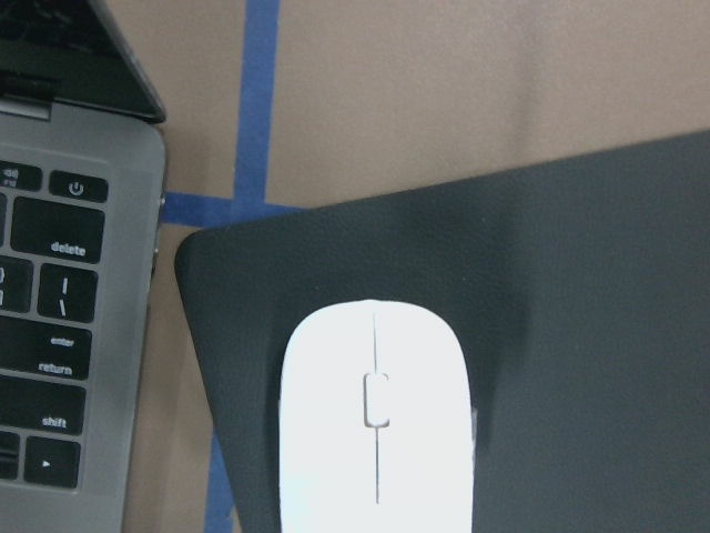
Please report the distance between the lens and the spot at pixel (469, 420). Answer in mm. Return JSON. -> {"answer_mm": 143}
From the camera, how far is the spot at pixel (417, 483)? Answer in mm. Return JSON. -> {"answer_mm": 134}
Distance of the spot at pixel (118, 79) from the lens? Answer in mm. Return JSON. -> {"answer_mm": 99}
Which is more close to camera, the spot at pixel (305, 399) or the spot at pixel (68, 70)? Return JSON. -> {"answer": "spot at pixel (68, 70)"}
how far away is the spot at pixel (330, 435) from the camera in this shot
Answer in mm. Return JSON. -> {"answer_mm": 134}
Distance of the spot at pixel (68, 70) relative to the spot at pixel (118, 79)? Answer in mm. Return JSON. -> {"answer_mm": 9}
